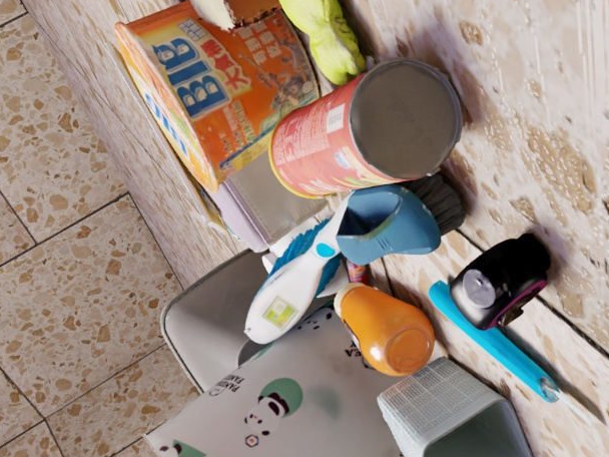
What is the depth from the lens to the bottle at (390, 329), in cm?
87.0
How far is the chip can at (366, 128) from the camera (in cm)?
61.5
